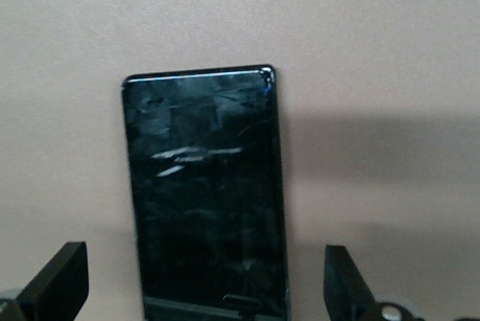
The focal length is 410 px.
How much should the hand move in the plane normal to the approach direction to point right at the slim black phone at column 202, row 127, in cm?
0.4 centimetres left / 4.8 centimetres up
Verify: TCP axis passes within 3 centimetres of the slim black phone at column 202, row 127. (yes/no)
No
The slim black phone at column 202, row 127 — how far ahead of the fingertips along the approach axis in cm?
2.9 centimetres
